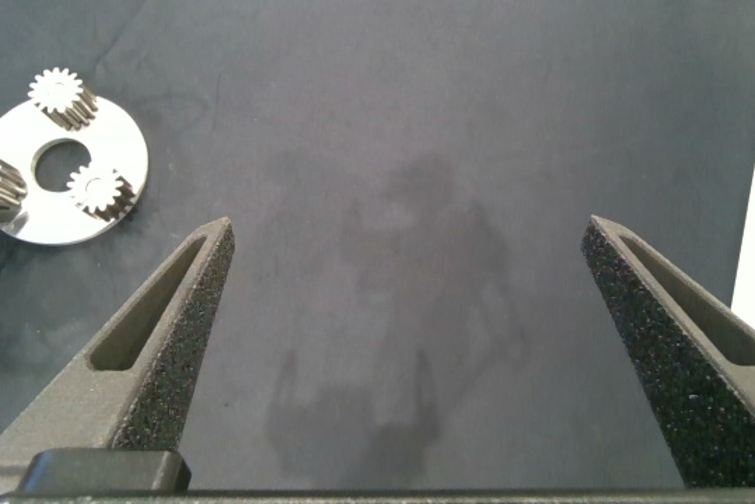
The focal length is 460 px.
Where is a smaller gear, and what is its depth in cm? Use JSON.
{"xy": [101, 191], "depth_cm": 35.6}
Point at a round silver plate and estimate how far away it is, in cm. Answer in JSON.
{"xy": [51, 223], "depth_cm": 37.3}
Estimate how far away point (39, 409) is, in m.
0.070
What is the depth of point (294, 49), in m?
0.437
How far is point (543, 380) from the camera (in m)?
0.375
